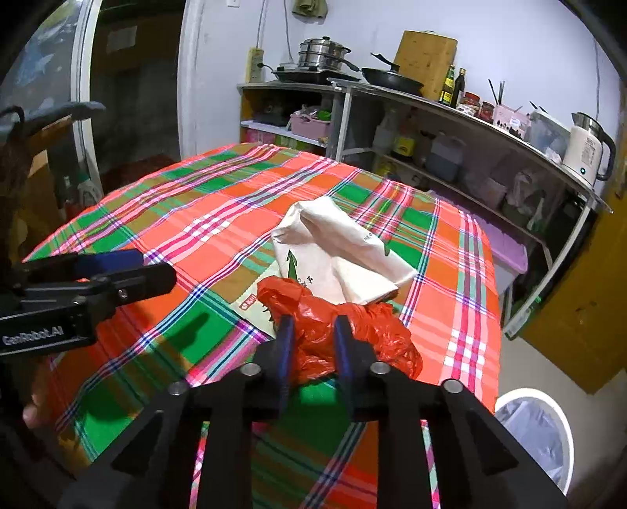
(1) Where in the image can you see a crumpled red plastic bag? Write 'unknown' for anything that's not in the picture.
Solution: (374, 329)
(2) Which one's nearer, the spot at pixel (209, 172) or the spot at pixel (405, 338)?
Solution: The spot at pixel (405, 338)
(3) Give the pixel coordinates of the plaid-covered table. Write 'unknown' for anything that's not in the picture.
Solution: (220, 212)
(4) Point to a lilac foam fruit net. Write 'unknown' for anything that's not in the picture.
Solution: unknown
